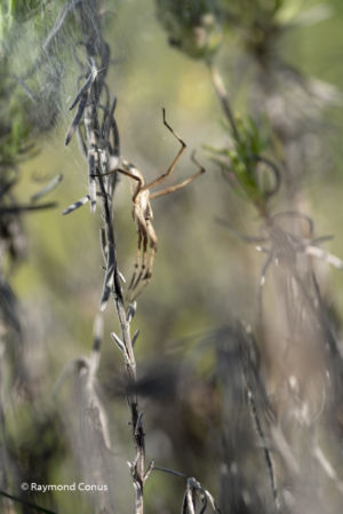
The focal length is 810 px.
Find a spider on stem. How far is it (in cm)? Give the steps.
Pixel: (146, 212)
Edges: (130, 299), (165, 111)
Size in the image = sqrt((165 - 130)^2 + (299 - 111)^2) = 191 px
True size: about 3.0 cm
Depth = focal length * true size / size in the image = 810 * 3.0 / 191 = 12.7 cm
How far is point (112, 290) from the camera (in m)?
0.124
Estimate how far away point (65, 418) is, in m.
0.179
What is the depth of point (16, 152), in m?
0.160
